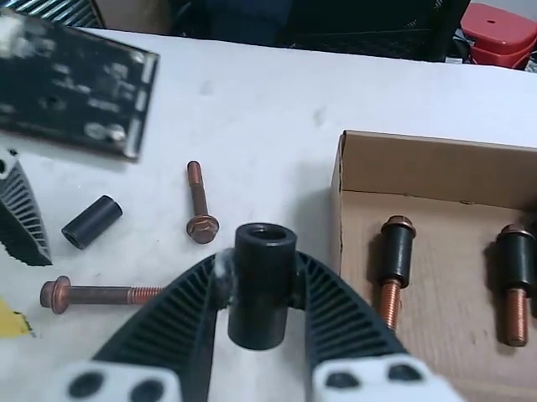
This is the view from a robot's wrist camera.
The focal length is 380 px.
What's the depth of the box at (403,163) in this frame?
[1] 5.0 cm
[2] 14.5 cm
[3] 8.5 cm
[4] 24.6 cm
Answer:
[4]
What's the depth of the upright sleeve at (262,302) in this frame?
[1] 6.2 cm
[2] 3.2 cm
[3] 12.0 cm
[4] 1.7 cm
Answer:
[3]
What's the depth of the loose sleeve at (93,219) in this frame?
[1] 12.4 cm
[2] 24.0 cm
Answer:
[2]
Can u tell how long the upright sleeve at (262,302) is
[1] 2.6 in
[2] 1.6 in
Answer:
[2]
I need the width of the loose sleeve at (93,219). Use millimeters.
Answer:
18 mm
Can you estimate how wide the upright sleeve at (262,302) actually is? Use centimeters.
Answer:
2.0 cm
